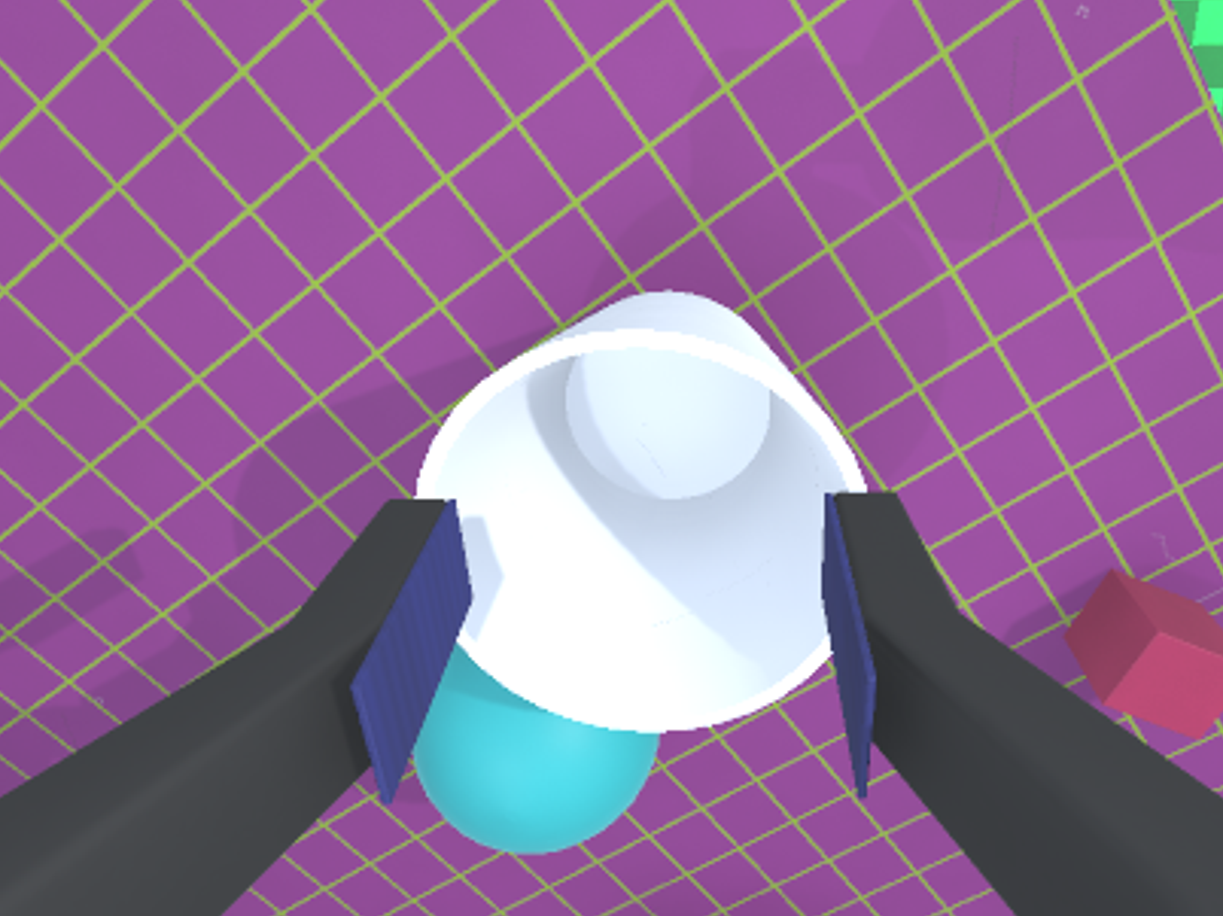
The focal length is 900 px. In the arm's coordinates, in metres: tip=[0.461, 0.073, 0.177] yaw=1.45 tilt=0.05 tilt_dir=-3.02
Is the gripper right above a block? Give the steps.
Block: at (1157, 655)
Where the gripper would land: (683, 314)
Offset right in the picture: about 0.123 m
Offset up in the picture: about -0.090 m
Picture right, in the arm's axes = (cos(yaw), sin(yaw)) = (cos(1.45), sin(1.45)) = (0.121, 0.993)
Picture up, in the arm's axes = (-sin(yaw), cos(yaw)) = (-0.993, 0.121)
Move = offset right * picture right + offset up * picture up = 0.123 * (0.121, 0.993) + (-0.090) * (-0.993, 0.121) = (0.104, 0.111) m
Target = tip + move = (0.461, 0.073) + (0.104, 0.111) = (0.565, 0.184) m
Length of the move = sqrt(0.104^2 + 0.111^2) = 0.152 m
Lined up (within 0.02 m)? 0.152 >= 0.02, so no
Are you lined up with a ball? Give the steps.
Ball: at (524, 765)
Where the gripper would land: (683, 314)
Offset right in the picture: about -0.039 m
Offset up in the picture: about -0.096 m
Picture right, in the arm's axes = (cos(yaw), sin(yaw)) = (cos(1.45), sin(1.45)) = (0.121, 0.993)
Picture up, in the arm's axes = (-sin(yaw), cos(yaw)) = (-0.993, 0.121)
Move = offset right * picture right + offset up * picture up = -0.039 * (0.121, 0.993) + (-0.096) * (-0.993, 0.121) = (0.091, -0.050) m
Target = tip + move = (0.461, 0.073) + (0.091, -0.050) = (0.552, 0.023) m
Length of the move = sqrt(0.091^2 + (-0.050)^2) = 0.104 m
Lined up (within 0.02 m)? 0.104 >= 0.02, so no
